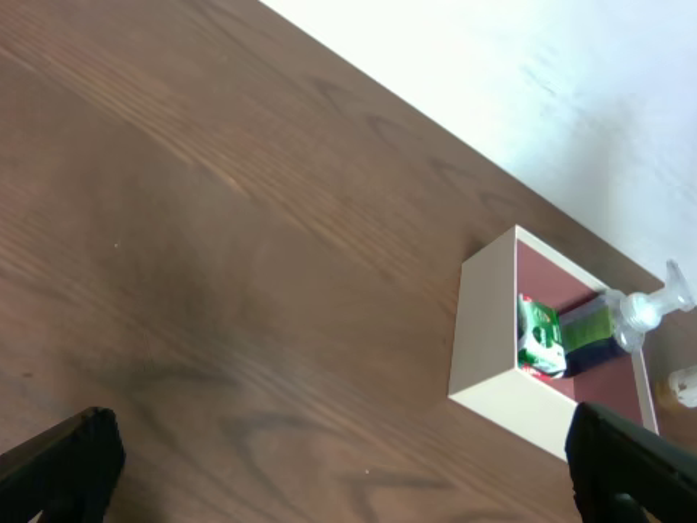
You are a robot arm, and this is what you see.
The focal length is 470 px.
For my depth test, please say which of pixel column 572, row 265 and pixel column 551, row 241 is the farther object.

Pixel column 551, row 241.

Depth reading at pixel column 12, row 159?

370 mm.

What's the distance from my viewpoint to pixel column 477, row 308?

515 mm.

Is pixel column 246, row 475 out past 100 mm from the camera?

Yes.

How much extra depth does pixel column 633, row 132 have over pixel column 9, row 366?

391 mm.

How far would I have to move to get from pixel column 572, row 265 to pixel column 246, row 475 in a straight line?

438 mm.

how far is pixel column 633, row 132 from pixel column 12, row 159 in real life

763 mm.

